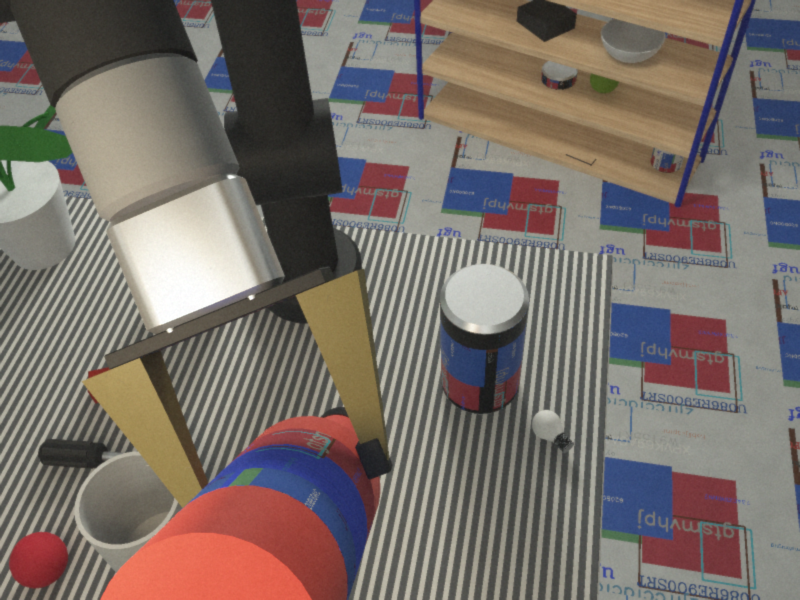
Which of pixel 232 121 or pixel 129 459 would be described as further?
pixel 232 121

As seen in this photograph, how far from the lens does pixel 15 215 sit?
746mm

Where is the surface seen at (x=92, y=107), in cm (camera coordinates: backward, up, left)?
(-29.0, 6.8, 10.8)

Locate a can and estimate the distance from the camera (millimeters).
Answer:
[482,337], 596 millimeters

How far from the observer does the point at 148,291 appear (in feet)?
1.01

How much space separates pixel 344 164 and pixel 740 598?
1315mm

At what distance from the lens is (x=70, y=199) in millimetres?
872

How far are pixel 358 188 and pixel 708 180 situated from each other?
85.1 cm

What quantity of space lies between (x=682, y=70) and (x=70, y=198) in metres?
1.37

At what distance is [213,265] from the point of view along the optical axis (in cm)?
30.6

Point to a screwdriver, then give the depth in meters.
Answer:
[74,453], 0.658 meters

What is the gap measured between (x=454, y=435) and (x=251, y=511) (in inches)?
18.19

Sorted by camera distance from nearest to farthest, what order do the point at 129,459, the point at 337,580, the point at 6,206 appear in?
1. the point at 337,580
2. the point at 129,459
3. the point at 6,206

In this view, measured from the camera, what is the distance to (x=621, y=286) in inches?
71.01

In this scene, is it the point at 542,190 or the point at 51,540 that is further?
the point at 542,190

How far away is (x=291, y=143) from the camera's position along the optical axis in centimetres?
61.6

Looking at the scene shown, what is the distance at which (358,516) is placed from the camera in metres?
0.28

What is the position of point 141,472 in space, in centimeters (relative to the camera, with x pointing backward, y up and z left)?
(-58.8, -12.3, 18.5)

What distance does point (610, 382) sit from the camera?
165.3cm
